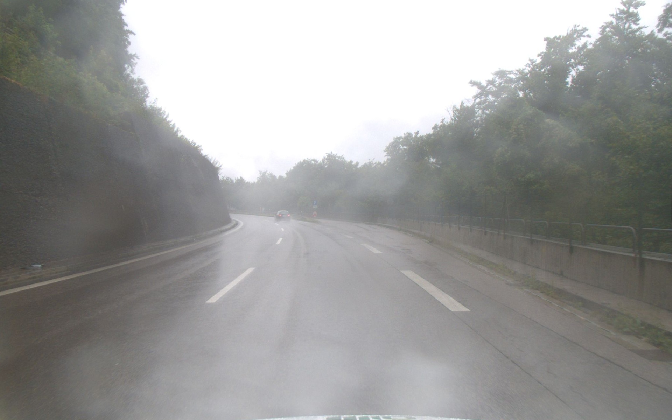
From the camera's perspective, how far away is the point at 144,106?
32.0m

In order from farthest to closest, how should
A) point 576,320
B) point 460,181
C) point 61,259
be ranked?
point 460,181, point 61,259, point 576,320

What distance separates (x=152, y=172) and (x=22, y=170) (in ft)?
42.8

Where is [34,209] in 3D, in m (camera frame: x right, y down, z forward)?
(-8.20, 0.07, 15.08)

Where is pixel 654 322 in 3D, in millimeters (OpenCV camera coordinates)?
(3753, 1329, 6776)

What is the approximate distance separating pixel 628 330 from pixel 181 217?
28056 mm

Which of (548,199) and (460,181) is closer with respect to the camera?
(548,199)

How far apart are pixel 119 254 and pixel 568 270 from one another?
13.9m

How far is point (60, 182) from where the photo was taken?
55.9 feet

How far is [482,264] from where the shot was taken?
1634 centimetres

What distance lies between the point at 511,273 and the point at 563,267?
1417mm

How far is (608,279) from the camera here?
9955mm

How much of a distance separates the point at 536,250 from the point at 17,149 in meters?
14.1

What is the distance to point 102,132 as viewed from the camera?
2229cm

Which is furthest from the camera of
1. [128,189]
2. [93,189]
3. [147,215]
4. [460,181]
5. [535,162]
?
[460,181]

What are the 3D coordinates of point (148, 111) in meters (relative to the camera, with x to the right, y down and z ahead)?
(-11.15, -5.24, 32.76)

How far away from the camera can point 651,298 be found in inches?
333

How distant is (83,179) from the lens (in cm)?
1910

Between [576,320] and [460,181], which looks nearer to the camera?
[576,320]

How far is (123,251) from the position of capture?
1912cm

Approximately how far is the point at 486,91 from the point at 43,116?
170ft

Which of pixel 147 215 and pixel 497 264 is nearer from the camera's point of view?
pixel 497 264

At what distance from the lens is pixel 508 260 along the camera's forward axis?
14079 mm
